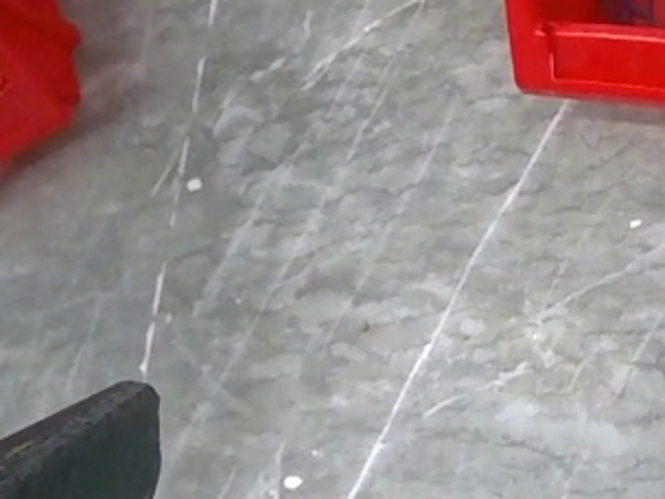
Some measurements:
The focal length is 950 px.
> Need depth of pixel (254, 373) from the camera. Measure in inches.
16.1 in.
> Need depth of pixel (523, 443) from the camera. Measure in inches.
13.6 in.
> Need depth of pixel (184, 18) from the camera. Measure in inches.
18.4 in.
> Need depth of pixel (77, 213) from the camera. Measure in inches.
18.7 in.
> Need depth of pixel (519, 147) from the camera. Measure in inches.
14.6 in.
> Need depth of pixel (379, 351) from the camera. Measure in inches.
15.1 in.
